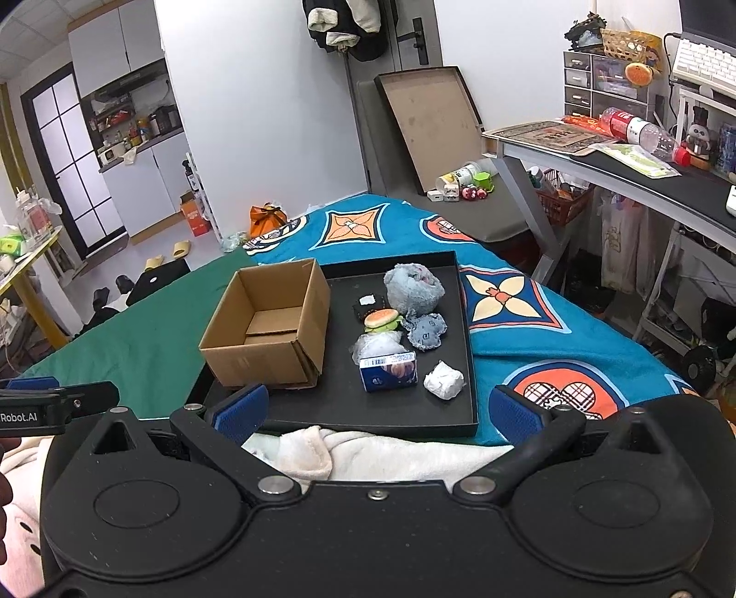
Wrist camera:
Prompt: please estimate depth for point [148, 100]
In mm, please.
Response: 2122 millimetres.

Prompt: Is the camera more than 600 millimetres away from point [369, 390]? Answer yes or no.
Response: No.

Prompt: Point [388, 209] — depth? In mm, please.
Response: 841 millimetres.

Prompt: Estimate the real-world distance between point [148, 100] and point [367, 158]. In mm, please.
Response: 2203 millimetres.

Prompt: How much distance separates the camera from point [428, 313]? In mm, please.
Response: 518 millimetres.

Prompt: Looking at this photo, would you say point [297, 345] is nearer to the camera than point [355, 248]? Answer yes or no.
Response: Yes.

Prompt: Please report the distance between the lens and point [367, 158]. In mm, please.
Response: 1858 millimetres.

